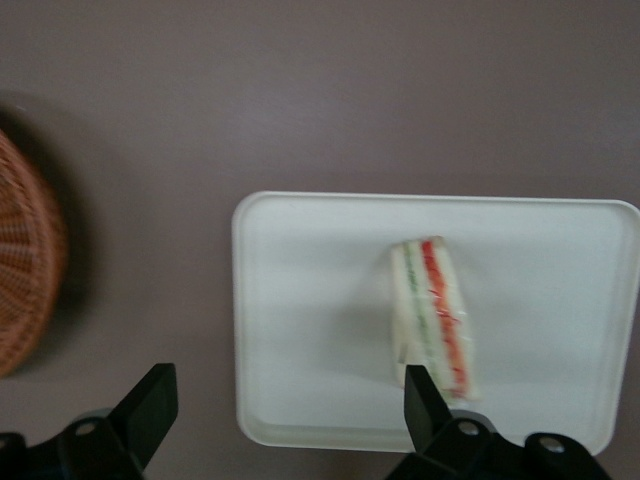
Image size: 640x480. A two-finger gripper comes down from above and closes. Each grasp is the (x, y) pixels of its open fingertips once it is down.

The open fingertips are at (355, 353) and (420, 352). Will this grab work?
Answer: No

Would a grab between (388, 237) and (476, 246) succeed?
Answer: No

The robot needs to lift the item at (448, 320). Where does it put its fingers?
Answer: [[397, 368], [492, 358]]

